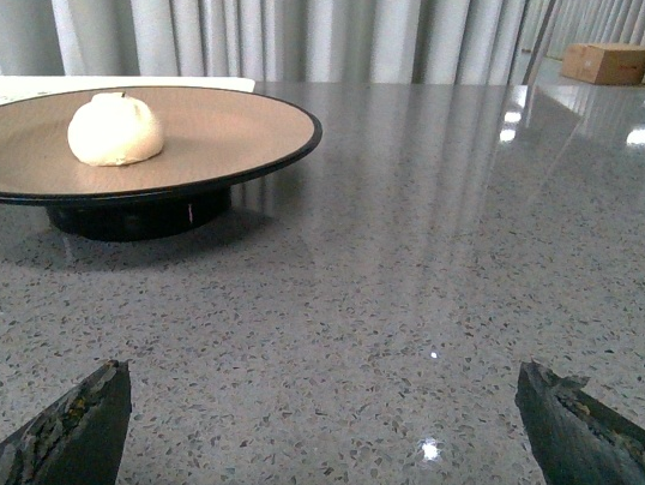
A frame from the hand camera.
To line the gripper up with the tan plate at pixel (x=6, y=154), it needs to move seventeen centimetres left.
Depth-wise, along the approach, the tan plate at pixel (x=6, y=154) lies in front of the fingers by twenty centimetres.
